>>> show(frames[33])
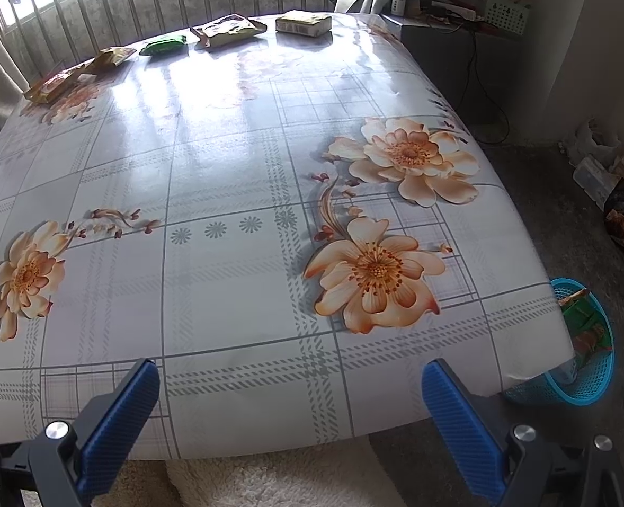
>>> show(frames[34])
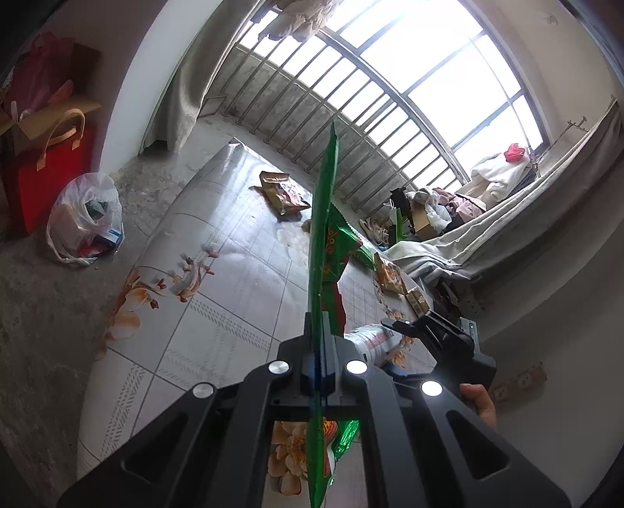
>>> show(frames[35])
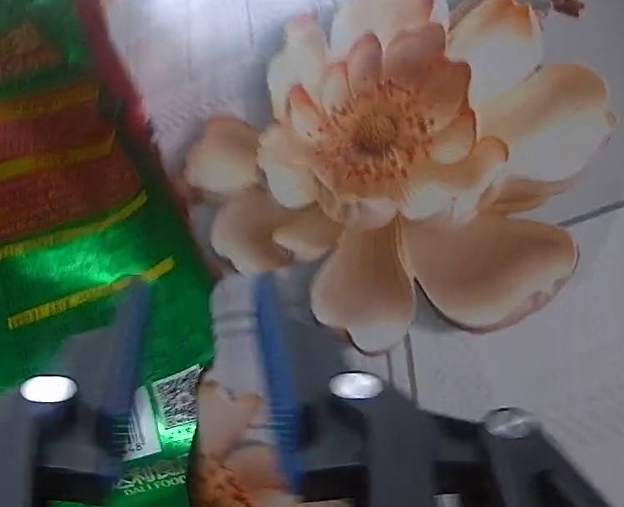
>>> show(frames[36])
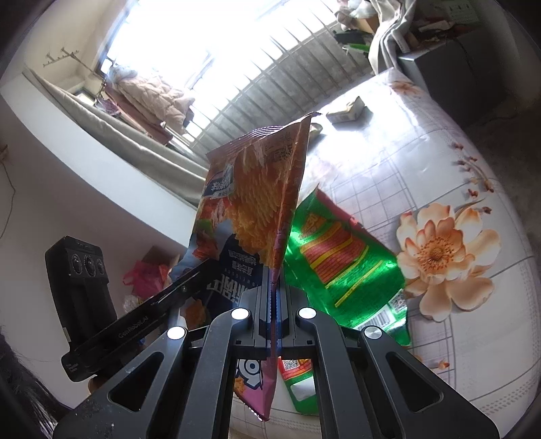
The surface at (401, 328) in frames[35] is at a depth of 4.9 inches.
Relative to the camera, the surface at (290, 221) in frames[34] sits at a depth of 17.3 inches.
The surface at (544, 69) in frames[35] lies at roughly 4.8 inches from the camera.
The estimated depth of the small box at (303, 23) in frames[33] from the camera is 16.1 inches.
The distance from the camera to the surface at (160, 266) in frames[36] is 45.8 inches.
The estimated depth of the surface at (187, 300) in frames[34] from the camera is 8.6 inches.
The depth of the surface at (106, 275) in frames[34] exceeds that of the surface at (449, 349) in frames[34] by 10.2 inches.
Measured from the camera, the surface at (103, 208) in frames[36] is 35.1 inches away.
